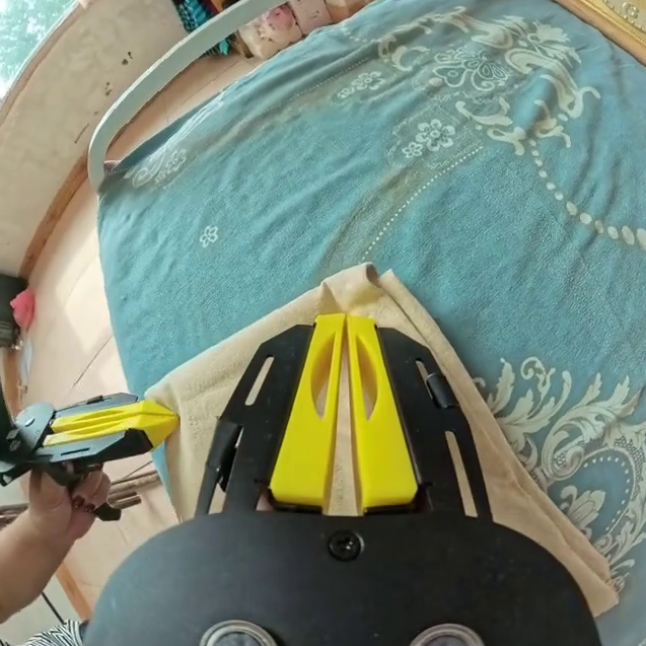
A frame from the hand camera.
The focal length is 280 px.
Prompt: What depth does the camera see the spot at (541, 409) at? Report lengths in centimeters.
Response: It's roughly 14.4 cm from the lens.

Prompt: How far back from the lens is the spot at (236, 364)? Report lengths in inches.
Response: Somewhere near 7.8 in.

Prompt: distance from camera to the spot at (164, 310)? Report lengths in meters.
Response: It's roughly 0.256 m from the lens.

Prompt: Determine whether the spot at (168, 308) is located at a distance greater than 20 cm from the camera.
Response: Yes.

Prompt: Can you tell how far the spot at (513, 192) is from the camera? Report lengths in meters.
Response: 0.168 m.

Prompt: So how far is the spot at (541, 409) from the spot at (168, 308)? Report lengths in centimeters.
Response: Close to 31.7 cm.

